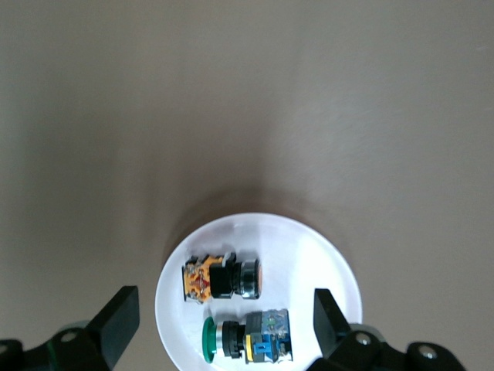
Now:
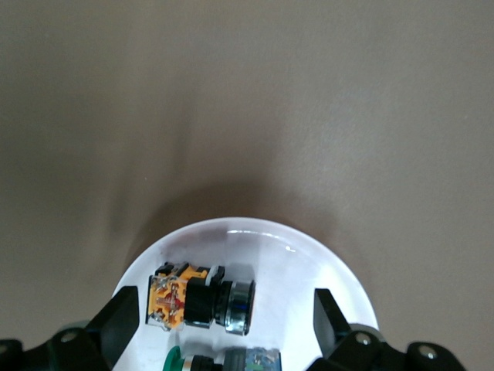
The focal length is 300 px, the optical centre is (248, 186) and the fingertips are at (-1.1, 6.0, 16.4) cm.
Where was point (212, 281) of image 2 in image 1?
[227, 263]
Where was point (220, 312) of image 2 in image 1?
[236, 284]
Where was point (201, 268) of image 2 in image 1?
[218, 256]
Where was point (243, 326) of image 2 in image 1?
[254, 293]
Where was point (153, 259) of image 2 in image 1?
[182, 255]
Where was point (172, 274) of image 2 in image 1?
[198, 263]
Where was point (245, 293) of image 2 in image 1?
[252, 268]
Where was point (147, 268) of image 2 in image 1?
[179, 262]
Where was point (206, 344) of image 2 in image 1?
[232, 312]
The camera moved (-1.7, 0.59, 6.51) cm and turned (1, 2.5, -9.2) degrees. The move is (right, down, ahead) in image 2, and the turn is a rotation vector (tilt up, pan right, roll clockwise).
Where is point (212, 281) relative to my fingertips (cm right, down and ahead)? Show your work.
Same point in image 1: (227, 263)
Lens distortion: small
Without the rotation = (227, 263) rotated by (-1, -2.5, 9.2) degrees = (201, 264)
Parallax in y = 264 - 281 = -17 px
Pixels from centre = 264 - 186 = 78 px
Depth = (focal length * move down - pixels from centre * move ahead) / parallax = (300 * 0.59 - 78 * 6.51) / (-17) = (177 - 507.78) / (-17) = -330.78 / (-17) = 19.5 cm
Right of the camera = (x - centre x) * depth / focal length = (212 - 248) * 19.5 / 300 = -2.3 cm
Down from the camera = (y - centre y) * depth / focal length = (281 - 186) * 19.5 / 300 = 6.2 cm
Offset = (right, down, depth) - fingertips = (-2.3, 6.2, 19.5) - (-1.1, 6.0, 16.4) = (-1.2, 0.2, 3.1) cm
Would the fingertips close on that exact spot? no
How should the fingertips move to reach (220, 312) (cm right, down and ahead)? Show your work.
Same point in image 1: (236, 284)
Lens distortion: small
Without the rotation = (236, 284) rotated by (-1, -2.5, 9.2) degrees = (207, 286)
Parallax in y = 286 - 312 = -26 px
Pixels from centre = 286 - 186 = 100 px
Depth = (focal length * move down - pixels from centre * move ahead) / parallax = (300 * 0.59 - 100 * 6.51) / (-26) = (177 - 651) / (-26) = -474 / (-26) = 18.2 cm
Right of the camera = (x - centre x) * depth / focal length = (220 - 248) * 18.2 / 300 = -1.7 cm
Down from the camera = (y - centre y) * depth / focal length = (312 - 186) * 18.2 / 300 = 7.6 cm
Offset = (right, down, depth) - fingertips = (-1.7, 7.6, 18.2) - (-1.1, 6.0, 16.4) = (-0.6, 1.6, 1.8) cm
Would the fingertips close on that exact spot? no
